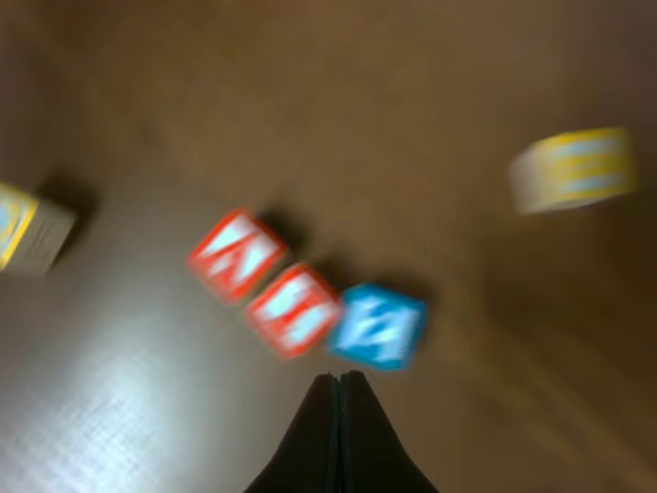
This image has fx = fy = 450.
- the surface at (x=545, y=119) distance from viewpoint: 22.4 cm
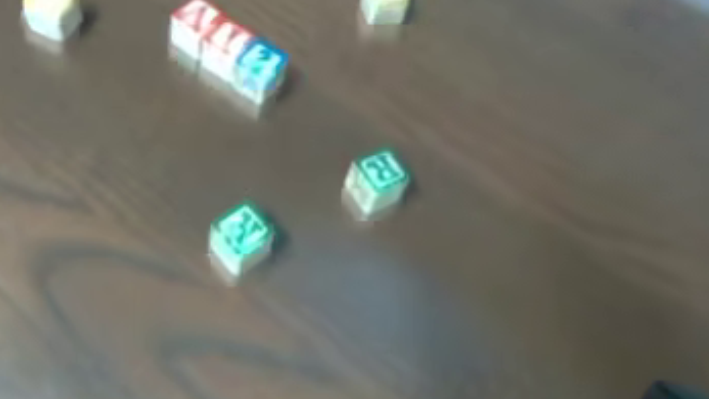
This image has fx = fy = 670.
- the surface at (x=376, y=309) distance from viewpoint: 43.2 cm
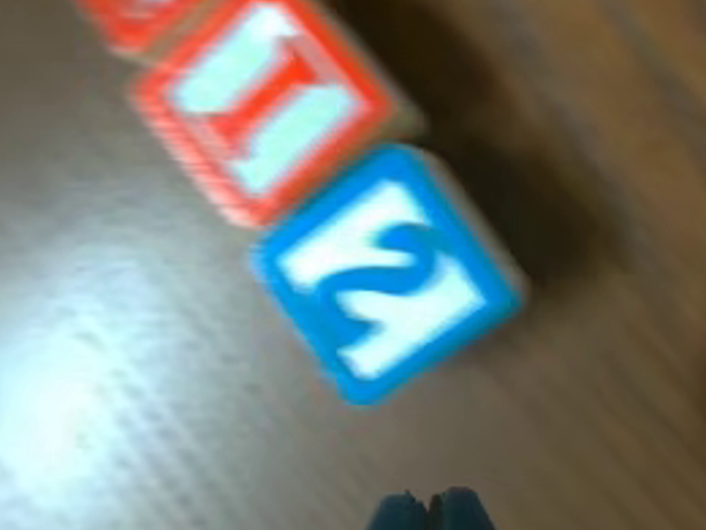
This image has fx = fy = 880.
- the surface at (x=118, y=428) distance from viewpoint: 17.5 cm
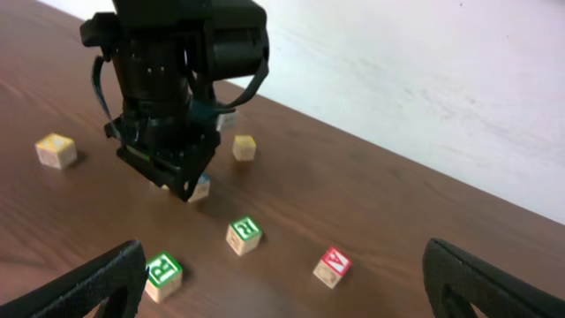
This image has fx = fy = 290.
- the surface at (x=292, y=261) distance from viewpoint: 36.4 cm
